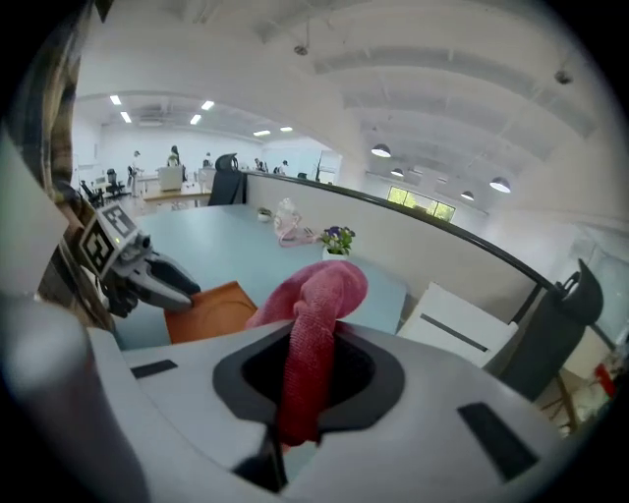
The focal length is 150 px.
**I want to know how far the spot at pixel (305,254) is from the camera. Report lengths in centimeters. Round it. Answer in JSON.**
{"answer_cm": 57}

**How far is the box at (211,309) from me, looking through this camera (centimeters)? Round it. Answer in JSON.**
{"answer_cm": 20}

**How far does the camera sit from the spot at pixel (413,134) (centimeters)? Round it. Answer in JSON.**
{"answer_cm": 317}

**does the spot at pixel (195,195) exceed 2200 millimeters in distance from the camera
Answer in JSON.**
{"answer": false}

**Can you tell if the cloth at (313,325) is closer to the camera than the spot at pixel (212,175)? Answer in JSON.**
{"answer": true}

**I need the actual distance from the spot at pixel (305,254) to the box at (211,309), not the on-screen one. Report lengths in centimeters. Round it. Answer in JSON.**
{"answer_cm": 40}

